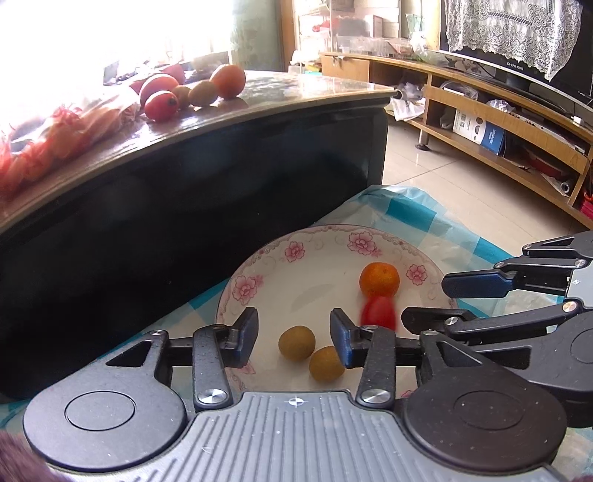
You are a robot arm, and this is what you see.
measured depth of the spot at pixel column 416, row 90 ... 107.0 cm
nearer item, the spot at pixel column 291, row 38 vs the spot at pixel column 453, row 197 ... The spot at pixel column 453, row 197
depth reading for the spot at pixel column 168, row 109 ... 19.8 cm
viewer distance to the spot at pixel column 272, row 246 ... 24.6 cm
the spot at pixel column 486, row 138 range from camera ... 82.9 cm
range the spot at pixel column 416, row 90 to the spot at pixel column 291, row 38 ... 165.3 cm
